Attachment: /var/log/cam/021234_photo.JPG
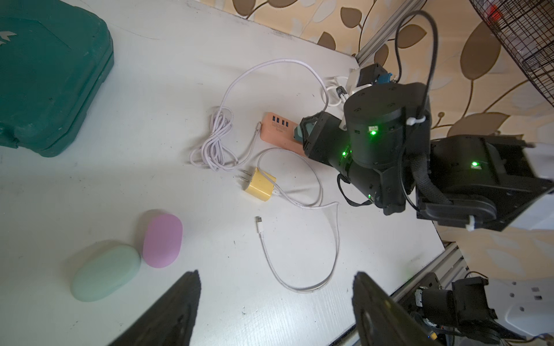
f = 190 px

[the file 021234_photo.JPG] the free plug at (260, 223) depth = 32.1 centimeters
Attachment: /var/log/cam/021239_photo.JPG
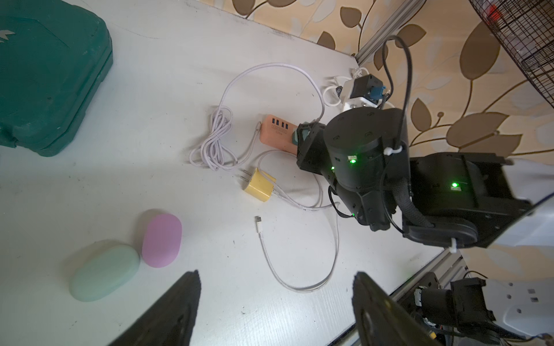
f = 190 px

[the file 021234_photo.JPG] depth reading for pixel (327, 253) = 37.1 centimeters
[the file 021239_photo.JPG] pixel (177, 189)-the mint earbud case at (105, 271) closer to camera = the mint earbud case at (105, 271)
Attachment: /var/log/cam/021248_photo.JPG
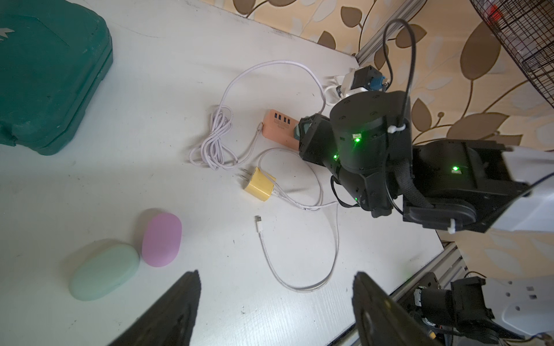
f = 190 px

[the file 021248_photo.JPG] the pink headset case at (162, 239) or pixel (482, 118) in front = the pink headset case at (162, 239)
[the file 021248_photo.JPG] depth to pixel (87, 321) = 19.9 centimeters
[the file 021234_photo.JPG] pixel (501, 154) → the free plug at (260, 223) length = 30.0 centimeters
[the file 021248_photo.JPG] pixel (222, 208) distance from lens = 30.5 centimeters
